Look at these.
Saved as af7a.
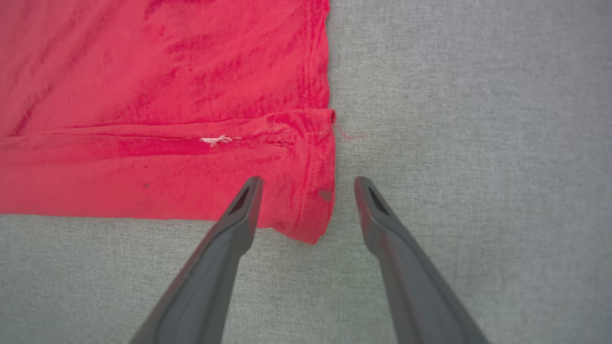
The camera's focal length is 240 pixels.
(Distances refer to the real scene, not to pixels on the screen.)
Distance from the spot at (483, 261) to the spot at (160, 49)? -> Roughly 258mm
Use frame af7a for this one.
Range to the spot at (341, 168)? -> Roughly 151mm
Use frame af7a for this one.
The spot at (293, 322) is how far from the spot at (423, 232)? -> Roughly 101mm
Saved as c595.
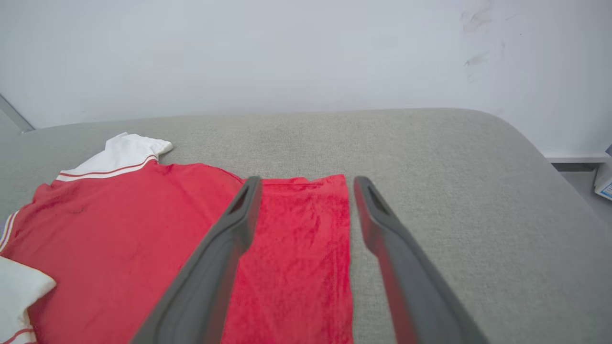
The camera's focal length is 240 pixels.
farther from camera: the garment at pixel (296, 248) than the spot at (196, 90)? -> No
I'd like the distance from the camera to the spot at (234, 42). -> Roughly 532mm
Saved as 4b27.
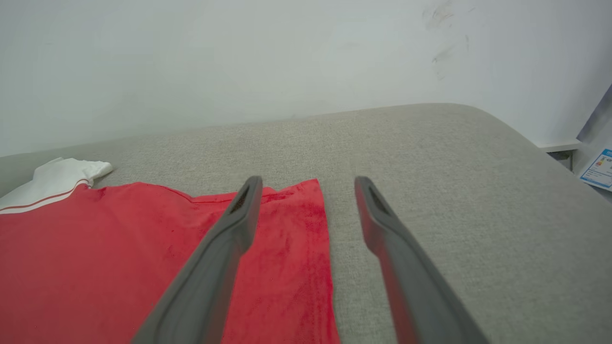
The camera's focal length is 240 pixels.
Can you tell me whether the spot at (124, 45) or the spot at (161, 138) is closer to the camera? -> The spot at (161, 138)
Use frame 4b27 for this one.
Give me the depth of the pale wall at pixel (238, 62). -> Roughly 503mm
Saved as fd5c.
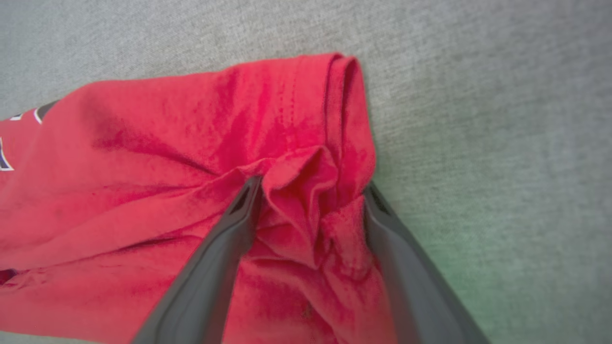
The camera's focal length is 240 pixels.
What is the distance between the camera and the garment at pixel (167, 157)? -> Roughly 106mm
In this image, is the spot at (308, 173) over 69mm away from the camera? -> Yes
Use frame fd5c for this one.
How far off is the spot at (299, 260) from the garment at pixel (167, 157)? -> Roughly 74mm
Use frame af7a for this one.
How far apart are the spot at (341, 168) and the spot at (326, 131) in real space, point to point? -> Roughly 26mm
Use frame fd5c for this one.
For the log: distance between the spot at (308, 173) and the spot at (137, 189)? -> Roughly 86mm
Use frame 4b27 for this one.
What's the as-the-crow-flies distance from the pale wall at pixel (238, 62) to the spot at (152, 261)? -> Roughly 439mm
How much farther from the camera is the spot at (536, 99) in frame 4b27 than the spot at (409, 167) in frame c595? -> 280mm
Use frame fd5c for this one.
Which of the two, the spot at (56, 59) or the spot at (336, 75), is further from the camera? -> The spot at (56, 59)
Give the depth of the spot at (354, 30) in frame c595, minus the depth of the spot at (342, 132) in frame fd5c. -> 406mm
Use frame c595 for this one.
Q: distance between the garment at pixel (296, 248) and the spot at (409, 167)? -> Roughly 181mm
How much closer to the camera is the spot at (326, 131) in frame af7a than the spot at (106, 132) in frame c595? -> 312mm
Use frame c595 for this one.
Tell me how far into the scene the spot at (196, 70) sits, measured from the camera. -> Roughly 583mm
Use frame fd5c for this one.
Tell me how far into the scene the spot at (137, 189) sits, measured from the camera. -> Roughly 113mm
